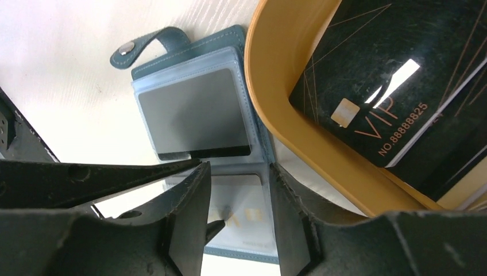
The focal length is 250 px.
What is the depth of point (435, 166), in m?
0.10
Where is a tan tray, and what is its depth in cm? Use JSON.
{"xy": [289, 21], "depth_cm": 10.2}
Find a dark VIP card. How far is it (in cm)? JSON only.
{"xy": [399, 53], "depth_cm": 9.3}
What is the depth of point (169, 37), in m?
0.16
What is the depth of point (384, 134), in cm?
10.1
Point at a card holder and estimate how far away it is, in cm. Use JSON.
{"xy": [203, 123], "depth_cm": 16.3}
